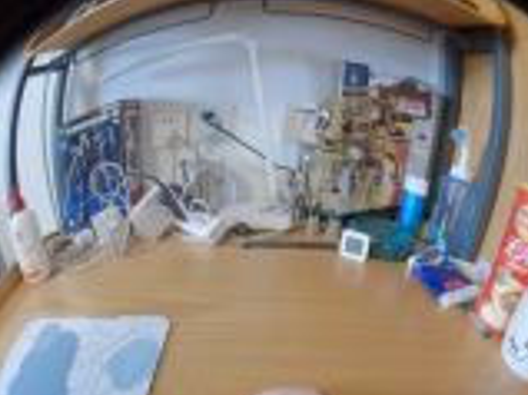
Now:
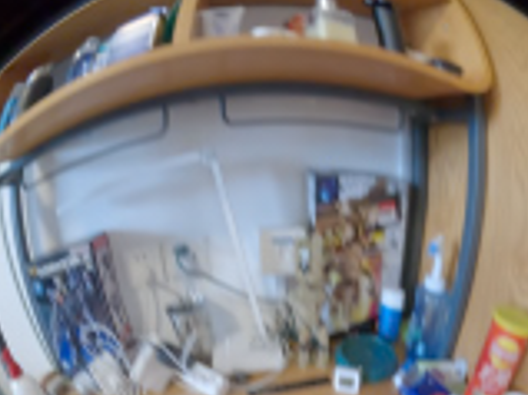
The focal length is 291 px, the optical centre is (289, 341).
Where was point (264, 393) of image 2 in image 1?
[261, 245]
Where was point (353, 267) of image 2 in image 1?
[377, 148]
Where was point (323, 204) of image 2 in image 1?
[352, 85]
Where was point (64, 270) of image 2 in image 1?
[91, 127]
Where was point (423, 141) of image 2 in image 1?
[457, 63]
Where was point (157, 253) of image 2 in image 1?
[184, 118]
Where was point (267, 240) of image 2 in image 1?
[292, 111]
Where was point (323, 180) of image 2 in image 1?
[353, 66]
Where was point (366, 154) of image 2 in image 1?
[401, 63]
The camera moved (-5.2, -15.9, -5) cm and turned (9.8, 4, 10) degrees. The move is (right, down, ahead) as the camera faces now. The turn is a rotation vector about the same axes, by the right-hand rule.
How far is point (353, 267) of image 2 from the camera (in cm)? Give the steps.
Same point in image 1: (377, 148)
Lens distortion: too large to triangulate
Depth ≈ 55.9 cm
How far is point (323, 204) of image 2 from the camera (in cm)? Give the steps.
Same point in image 1: (352, 85)
Lens distortion: too large to triangulate
Depth ≈ 48.2 cm
